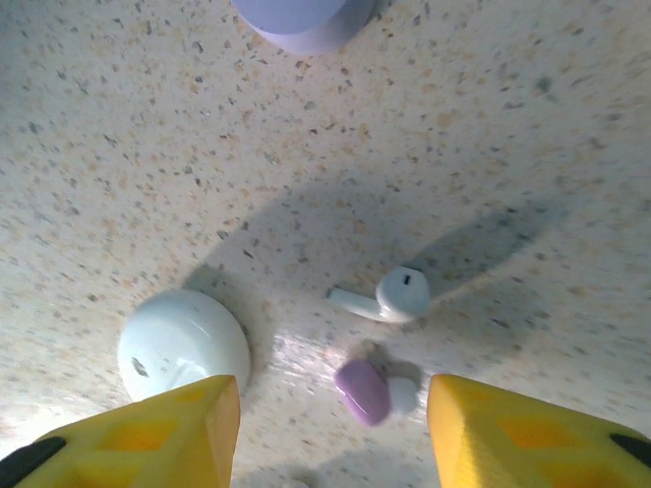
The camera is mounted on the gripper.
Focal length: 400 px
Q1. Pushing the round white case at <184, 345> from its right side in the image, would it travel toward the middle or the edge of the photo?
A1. The edge

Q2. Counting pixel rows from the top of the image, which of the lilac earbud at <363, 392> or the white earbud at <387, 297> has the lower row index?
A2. The white earbud

